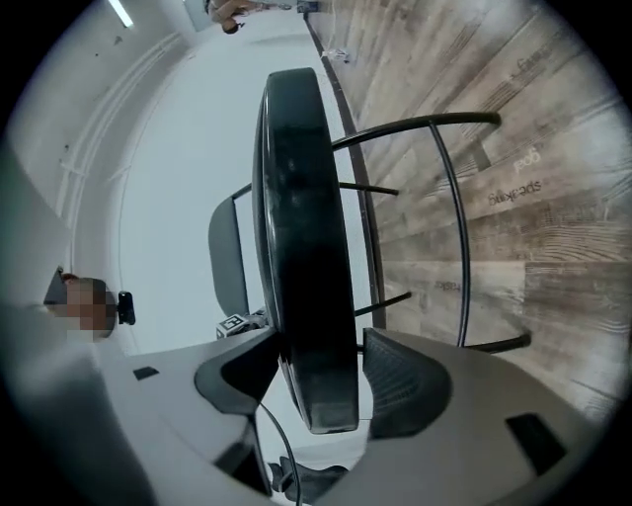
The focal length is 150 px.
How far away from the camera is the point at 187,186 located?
0.718 meters

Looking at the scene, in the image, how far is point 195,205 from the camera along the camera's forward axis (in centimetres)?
72.3

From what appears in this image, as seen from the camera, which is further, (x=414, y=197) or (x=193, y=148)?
(x=193, y=148)

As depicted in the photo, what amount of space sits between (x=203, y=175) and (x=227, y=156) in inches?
7.57

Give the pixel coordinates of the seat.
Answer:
(302, 248)

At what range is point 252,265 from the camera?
0.828m

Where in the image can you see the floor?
[553, 199]

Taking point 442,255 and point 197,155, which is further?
point 197,155

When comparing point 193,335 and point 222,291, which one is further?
point 193,335

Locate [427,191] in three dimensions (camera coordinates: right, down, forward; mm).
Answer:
(373, -215, 419)

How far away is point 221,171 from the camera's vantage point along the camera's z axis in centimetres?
76.6

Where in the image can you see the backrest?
[228, 256]

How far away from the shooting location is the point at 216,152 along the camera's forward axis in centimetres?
75.1

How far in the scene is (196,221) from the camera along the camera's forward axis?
0.723 metres

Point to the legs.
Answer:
[456, 202]

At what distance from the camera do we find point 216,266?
47.0cm

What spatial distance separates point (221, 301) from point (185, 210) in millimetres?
675

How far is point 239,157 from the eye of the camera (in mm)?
795

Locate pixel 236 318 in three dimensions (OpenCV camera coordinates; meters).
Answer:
(-0.216, 0.172, 0.353)

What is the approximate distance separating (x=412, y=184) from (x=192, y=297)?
1.230 m

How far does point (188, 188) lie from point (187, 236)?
0.314 m
